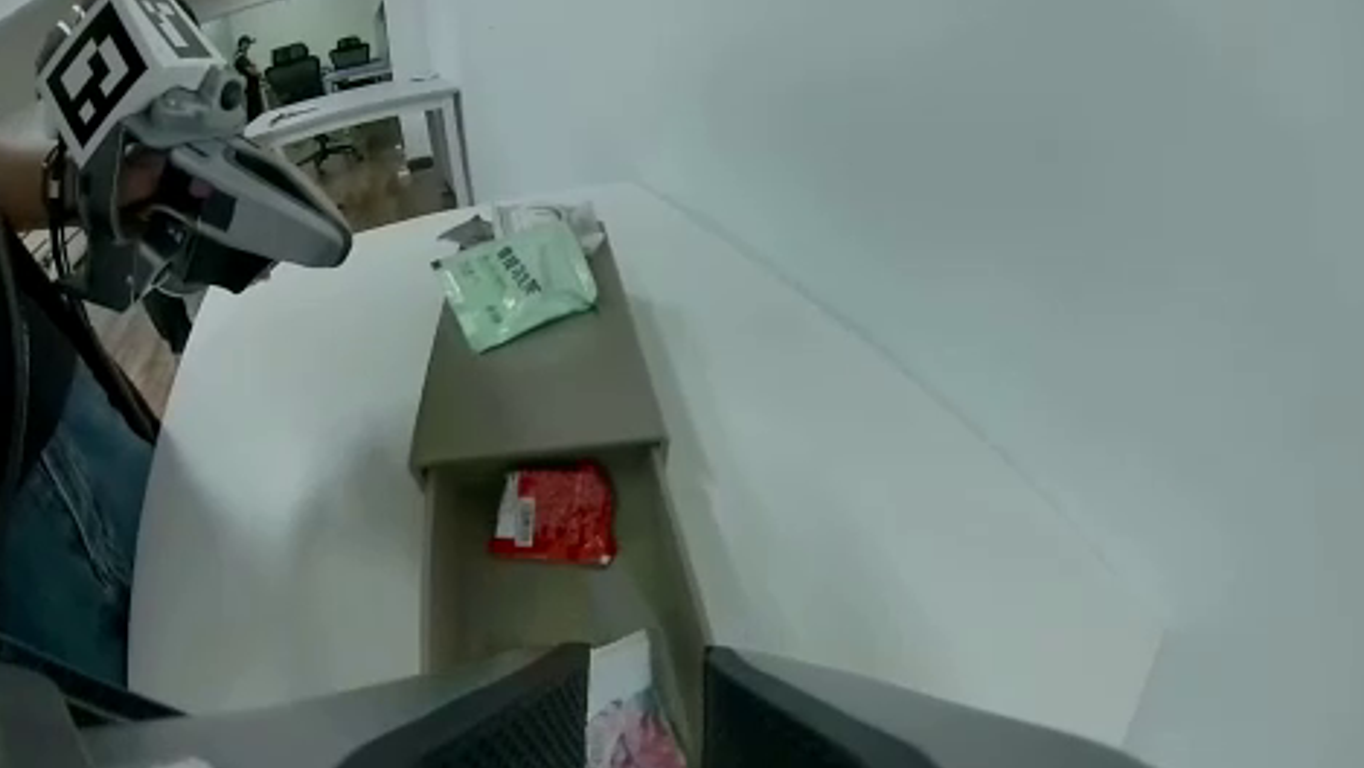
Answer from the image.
[INFO] estimated width of the green packet at pixel (510, 283): 0.090 meters.
[INFO] the green packet at pixel (510, 283) distance to camera: 0.256 meters.
